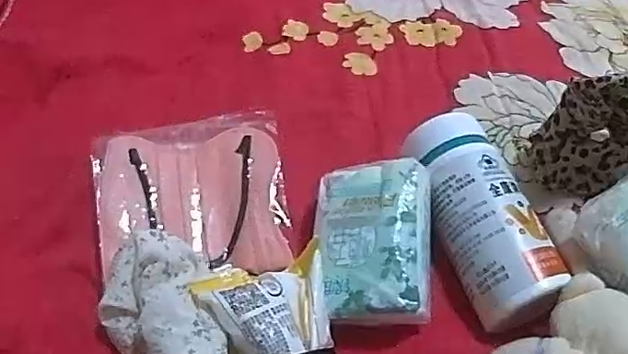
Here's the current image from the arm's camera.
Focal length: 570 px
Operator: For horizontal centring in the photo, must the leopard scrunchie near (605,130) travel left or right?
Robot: Left.
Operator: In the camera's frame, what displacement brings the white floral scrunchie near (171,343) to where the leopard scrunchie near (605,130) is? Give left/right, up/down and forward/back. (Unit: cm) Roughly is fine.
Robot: Right 21 centimetres / up 10 centimetres / forward 8 centimetres.
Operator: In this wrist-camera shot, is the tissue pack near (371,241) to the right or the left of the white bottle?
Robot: Left.
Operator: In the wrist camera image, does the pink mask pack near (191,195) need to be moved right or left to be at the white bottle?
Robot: Right.
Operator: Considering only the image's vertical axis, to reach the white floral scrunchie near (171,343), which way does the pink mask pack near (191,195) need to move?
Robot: Down.
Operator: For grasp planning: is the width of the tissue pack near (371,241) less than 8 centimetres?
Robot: Yes.
